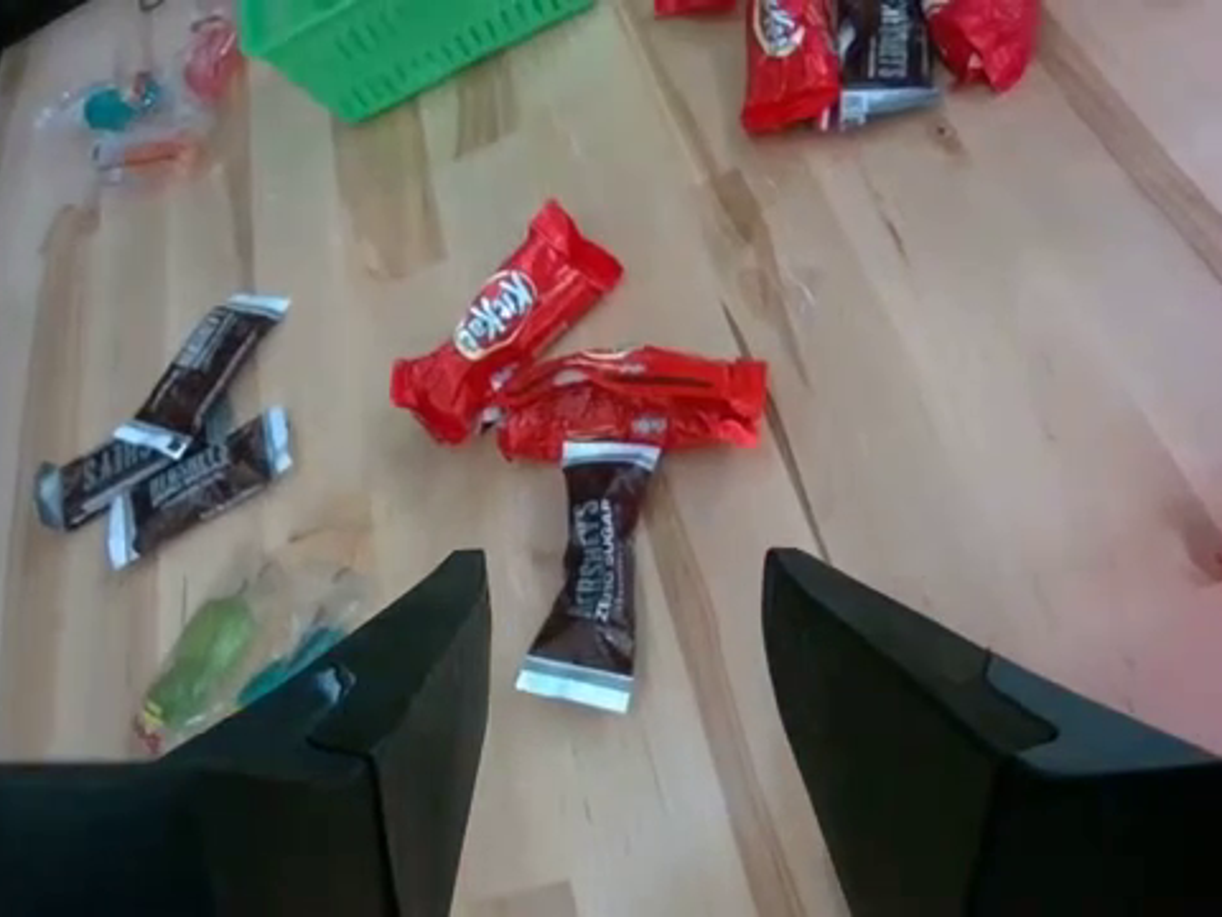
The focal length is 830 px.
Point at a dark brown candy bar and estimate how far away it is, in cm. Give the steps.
Position in the image: (581, 658)
Edge pixels: (571, 701), (623, 443)
Size in the image = √((623 − 571)² + (701 − 443)²) = 263 px
Physical size ≈ 7.3 cm
Depth = focal length × physical size / size in the image = 830 × 7.3 / 263 = 23.0 cm
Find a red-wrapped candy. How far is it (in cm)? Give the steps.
Position in the image: (558, 276)
Edge pixels: (416, 416), (585, 239)
Size in the image = √((585 − 416)² + (416 − 239)²) = 245 px
Physical size ≈ 8.1 cm
Depth = focal length × physical size / size in the image = 830 × 8.1 / 245 = 27.4 cm
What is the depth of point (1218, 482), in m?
0.195
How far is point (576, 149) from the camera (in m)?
0.314
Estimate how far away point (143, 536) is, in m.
0.298
